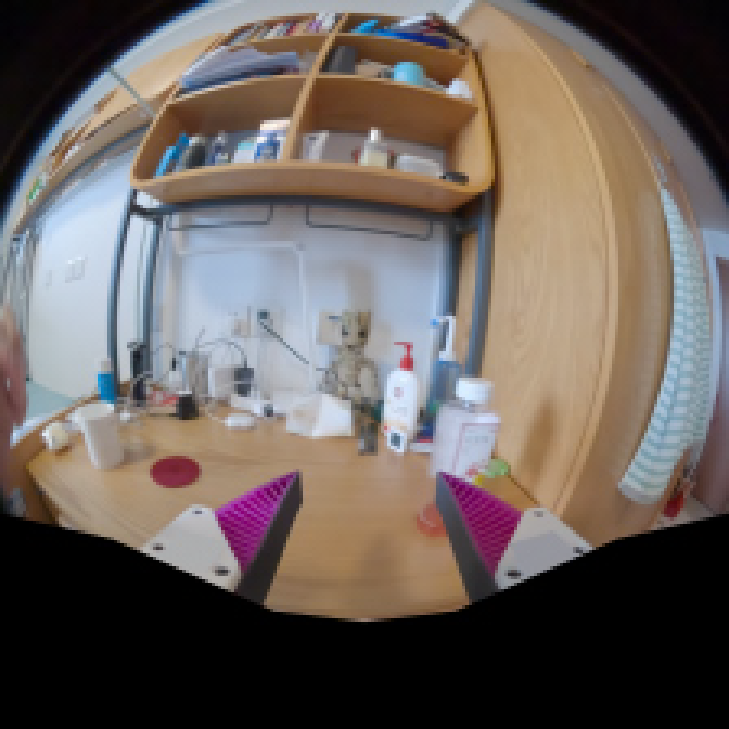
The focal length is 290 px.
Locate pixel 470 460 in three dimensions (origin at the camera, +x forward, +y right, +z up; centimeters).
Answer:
(26.8, 10.8, -10.0)

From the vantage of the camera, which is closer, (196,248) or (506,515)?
(506,515)

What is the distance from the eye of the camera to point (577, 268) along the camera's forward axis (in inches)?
11.68

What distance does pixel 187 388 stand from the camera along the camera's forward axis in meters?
0.568

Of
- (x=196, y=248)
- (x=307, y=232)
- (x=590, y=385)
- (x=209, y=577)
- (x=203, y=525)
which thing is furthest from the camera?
(x=307, y=232)

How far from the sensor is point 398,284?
725 mm

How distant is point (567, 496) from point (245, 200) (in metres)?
0.822

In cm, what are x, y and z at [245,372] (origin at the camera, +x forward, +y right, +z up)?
(62.1, -27.8, -2.1)

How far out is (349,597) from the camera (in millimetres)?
193

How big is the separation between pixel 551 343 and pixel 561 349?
0.083ft

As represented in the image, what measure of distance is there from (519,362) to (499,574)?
45.1cm

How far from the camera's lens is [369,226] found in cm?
66.6

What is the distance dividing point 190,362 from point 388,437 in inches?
18.46

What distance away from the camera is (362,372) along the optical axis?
2.059 feet

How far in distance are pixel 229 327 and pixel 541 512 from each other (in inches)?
29.10

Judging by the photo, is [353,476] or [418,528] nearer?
[418,528]

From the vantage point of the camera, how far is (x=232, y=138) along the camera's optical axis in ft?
1.393

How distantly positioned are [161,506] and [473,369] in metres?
0.611

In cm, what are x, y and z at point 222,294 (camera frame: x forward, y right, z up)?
(67.1, -37.7, 18.3)

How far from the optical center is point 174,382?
2.033ft

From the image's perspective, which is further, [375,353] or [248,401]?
[375,353]

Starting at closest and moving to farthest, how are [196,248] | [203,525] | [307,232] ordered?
1. [203,525]
2. [196,248]
3. [307,232]

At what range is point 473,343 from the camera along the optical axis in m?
0.569
